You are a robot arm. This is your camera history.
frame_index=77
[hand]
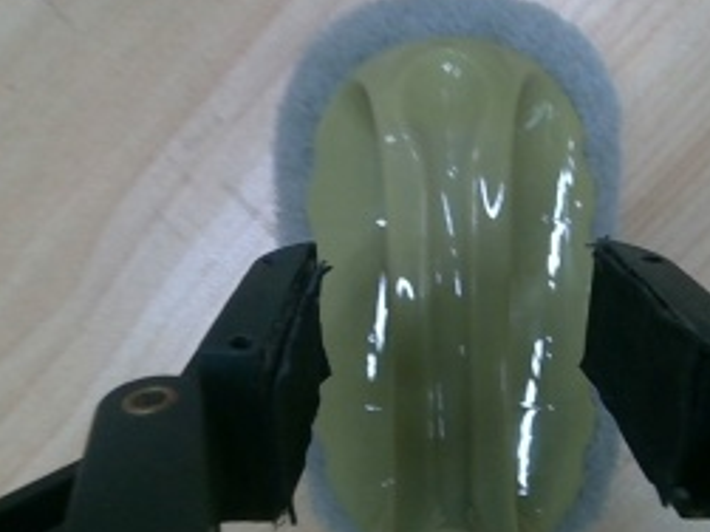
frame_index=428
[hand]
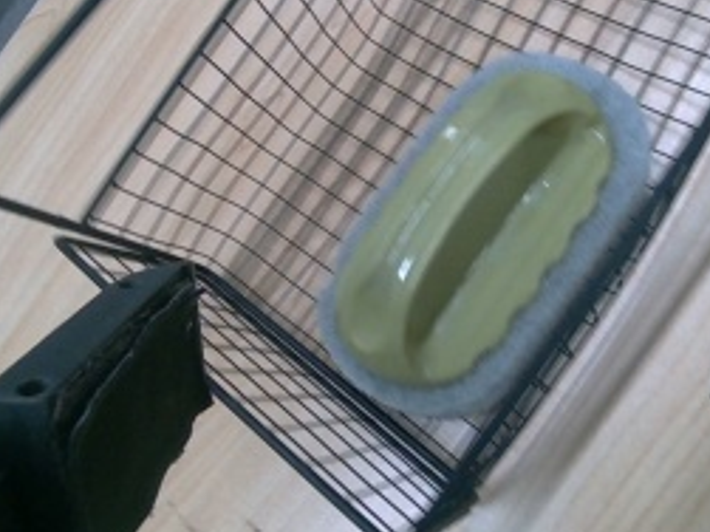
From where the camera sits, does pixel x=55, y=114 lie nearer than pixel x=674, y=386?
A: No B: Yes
A
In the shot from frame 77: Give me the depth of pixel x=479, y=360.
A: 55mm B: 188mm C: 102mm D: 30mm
C
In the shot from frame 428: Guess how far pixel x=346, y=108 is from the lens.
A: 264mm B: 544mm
A
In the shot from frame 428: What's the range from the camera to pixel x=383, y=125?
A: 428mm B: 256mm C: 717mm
B
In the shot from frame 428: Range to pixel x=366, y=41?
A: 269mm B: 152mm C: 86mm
A
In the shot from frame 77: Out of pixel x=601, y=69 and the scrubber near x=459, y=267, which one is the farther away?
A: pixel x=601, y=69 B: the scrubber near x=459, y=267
A
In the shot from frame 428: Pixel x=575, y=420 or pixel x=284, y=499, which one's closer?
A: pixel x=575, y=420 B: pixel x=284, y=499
A
